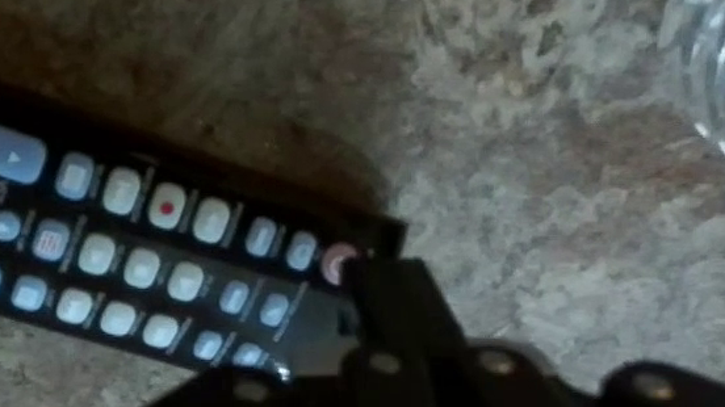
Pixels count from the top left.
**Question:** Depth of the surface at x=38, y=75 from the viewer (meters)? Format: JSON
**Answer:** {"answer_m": 0.194}

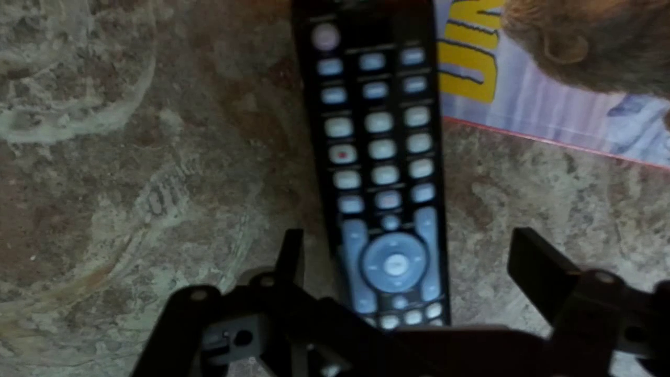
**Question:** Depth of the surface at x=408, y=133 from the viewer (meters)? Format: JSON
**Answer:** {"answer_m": 0.132}

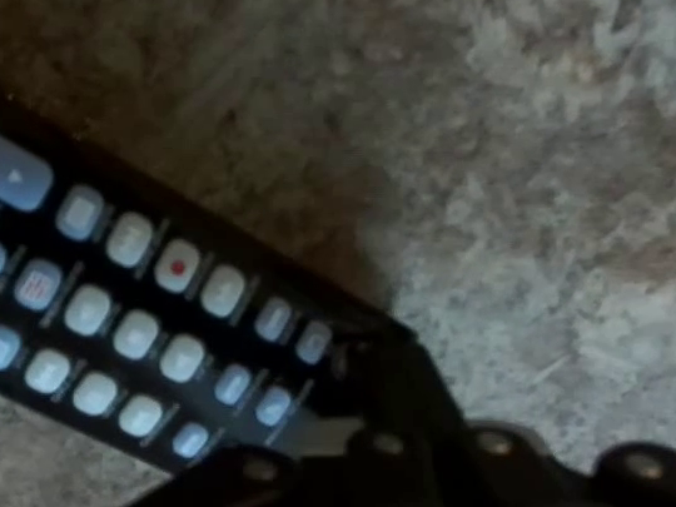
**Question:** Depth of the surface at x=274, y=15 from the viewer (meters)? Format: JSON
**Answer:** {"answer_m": 0.166}

